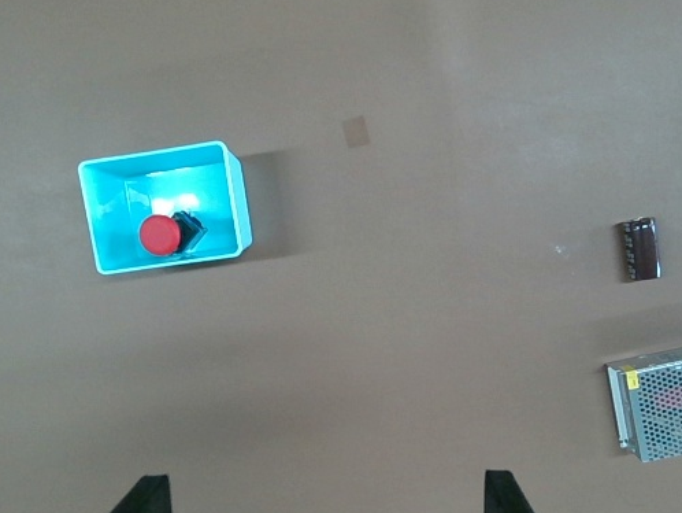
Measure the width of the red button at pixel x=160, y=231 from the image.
1.4 inches
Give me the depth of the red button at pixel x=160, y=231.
Roughly 19.4 inches from the viewpoint.
